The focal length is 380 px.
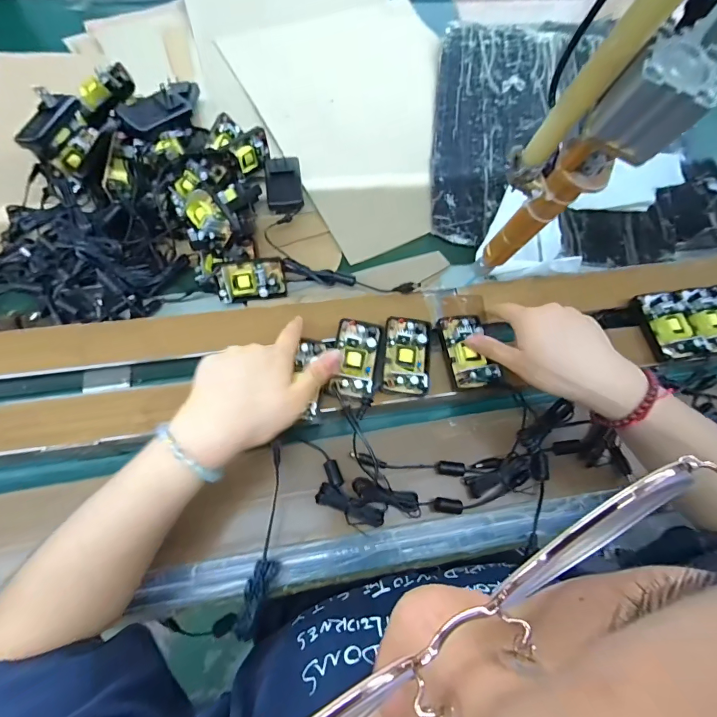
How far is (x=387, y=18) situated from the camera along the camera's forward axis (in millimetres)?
690

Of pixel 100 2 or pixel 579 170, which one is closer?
pixel 579 170

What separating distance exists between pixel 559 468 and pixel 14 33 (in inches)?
52.00

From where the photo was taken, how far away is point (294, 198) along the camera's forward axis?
50.6cm

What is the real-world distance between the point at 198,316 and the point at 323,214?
22.2cm

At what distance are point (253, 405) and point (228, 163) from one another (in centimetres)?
37.2

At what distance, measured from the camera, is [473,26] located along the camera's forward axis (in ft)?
2.209

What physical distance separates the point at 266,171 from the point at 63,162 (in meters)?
0.240

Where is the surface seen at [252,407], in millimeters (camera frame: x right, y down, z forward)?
(-79, 37, 282)

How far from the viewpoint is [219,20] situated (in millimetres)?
639

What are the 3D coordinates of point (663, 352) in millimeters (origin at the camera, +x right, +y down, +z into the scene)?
(333, -6, 415)

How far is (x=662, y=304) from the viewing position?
1.387 ft

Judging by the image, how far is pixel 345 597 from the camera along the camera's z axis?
0.329 m

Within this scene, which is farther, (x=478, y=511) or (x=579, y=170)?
(x=478, y=511)

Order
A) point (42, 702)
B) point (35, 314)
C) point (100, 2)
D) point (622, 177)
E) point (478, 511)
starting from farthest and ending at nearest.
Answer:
point (100, 2), point (622, 177), point (35, 314), point (478, 511), point (42, 702)

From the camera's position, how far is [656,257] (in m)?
0.527

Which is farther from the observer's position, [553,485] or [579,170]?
[553,485]

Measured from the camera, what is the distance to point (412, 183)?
0.552 metres

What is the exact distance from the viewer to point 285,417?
296 millimetres

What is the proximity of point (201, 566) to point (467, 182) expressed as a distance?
1.903 feet

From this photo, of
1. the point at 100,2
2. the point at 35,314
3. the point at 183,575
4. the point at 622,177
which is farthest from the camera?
the point at 100,2

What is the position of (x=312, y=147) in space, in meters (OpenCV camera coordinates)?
(-0.069, -0.313, 0.564)

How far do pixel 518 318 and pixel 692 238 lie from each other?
384 mm
